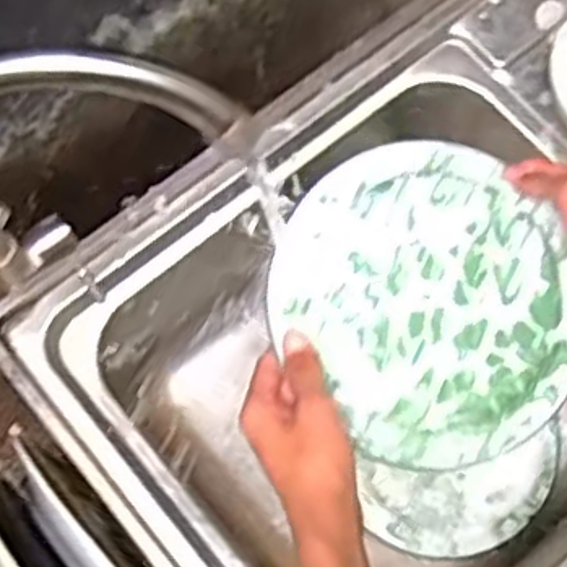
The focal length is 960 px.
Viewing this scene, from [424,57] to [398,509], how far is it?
0.402 m

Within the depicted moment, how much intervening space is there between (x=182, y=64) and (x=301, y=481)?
397 millimetres

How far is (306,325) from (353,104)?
28.7 centimetres

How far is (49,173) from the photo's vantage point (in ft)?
2.463

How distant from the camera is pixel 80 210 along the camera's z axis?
0.793m

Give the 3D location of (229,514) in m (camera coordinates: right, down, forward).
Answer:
(-0.048, 0.206, 0.853)

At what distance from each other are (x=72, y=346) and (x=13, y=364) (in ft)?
0.170

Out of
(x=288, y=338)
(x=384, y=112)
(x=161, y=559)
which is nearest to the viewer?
(x=288, y=338)

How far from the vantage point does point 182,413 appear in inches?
34.85

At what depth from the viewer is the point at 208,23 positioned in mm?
753

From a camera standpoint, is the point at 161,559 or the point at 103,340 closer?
the point at 161,559

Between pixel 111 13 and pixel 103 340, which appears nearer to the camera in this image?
pixel 111 13

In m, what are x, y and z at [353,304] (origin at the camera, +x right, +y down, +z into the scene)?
(0.044, 0.013, 0.599)

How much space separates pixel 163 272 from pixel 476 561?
1.227 ft

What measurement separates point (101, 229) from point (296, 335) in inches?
8.95

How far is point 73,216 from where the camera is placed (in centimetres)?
79.1

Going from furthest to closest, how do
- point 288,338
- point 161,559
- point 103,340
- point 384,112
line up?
1. point 384,112
2. point 103,340
3. point 161,559
4. point 288,338

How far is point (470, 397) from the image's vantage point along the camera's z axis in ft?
1.948

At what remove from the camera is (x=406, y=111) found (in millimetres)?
844

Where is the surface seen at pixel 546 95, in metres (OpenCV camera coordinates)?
(0.226, -0.162, 0.821)

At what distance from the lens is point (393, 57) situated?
2.721ft

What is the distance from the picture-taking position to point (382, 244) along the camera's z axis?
61.0 cm
